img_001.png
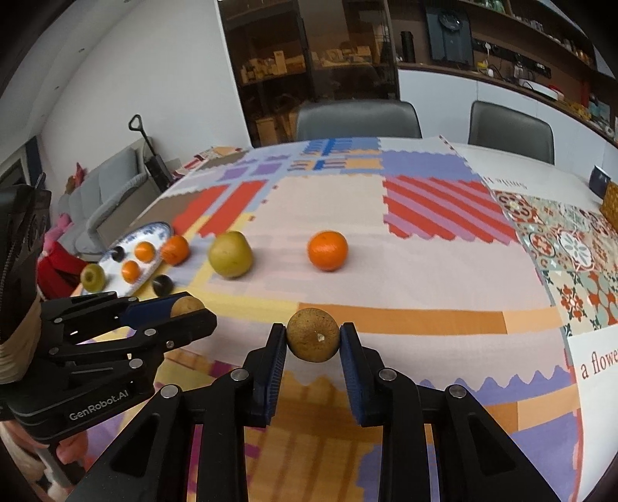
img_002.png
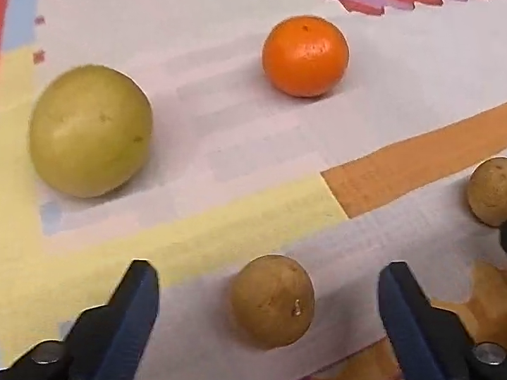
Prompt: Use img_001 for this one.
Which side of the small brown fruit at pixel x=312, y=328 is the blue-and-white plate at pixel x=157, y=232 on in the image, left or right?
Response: Left.

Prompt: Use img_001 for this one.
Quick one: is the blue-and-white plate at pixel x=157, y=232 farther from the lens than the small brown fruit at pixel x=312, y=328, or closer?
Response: Farther.

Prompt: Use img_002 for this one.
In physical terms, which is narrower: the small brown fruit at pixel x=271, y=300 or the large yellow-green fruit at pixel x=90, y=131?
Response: The small brown fruit.

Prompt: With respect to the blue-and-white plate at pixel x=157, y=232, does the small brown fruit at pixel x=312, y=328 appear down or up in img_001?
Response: Down.

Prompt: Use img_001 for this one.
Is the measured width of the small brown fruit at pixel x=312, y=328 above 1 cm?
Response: Yes.

